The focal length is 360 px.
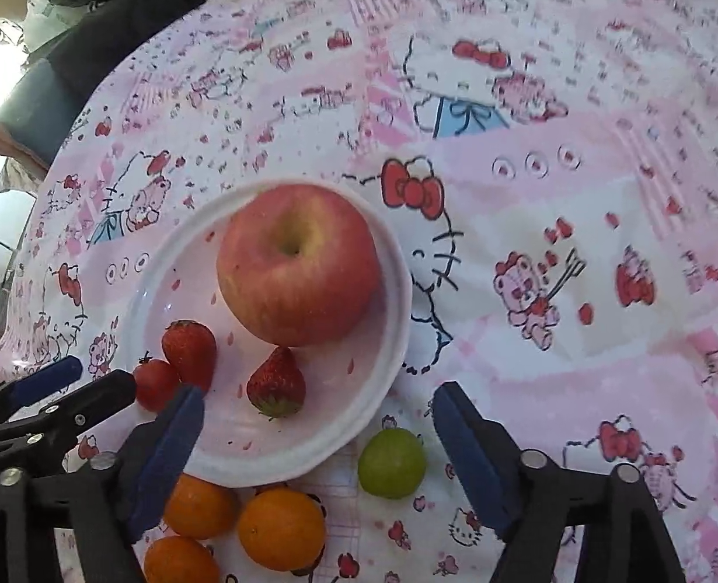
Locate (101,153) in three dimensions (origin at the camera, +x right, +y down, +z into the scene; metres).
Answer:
(-0.317, -0.176, 0.342)

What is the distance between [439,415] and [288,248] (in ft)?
0.336

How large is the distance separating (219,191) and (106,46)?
0.623m

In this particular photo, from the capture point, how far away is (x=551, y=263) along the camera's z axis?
0.168 metres

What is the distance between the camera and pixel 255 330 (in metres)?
0.166

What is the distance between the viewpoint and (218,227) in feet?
0.823

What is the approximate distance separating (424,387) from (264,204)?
0.118 meters

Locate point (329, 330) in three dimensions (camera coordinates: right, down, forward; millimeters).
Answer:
(-14, 18, 168)

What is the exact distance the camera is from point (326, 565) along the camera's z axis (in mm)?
143

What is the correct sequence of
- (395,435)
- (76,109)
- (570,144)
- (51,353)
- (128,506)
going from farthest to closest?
(76,109), (51,353), (570,144), (395,435), (128,506)

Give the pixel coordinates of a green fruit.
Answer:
(390, 461)

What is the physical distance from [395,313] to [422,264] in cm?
3.6

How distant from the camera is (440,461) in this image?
0.501 feet

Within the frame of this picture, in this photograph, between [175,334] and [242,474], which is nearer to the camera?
[242,474]

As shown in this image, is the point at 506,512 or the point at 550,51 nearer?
the point at 506,512

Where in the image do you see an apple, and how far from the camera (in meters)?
(297, 264), 0.155 meters

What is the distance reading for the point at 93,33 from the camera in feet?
1.442

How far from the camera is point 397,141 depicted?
219mm

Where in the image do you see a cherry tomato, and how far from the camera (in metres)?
(154, 383), 0.183 metres

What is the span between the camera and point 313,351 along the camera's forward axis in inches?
8.07
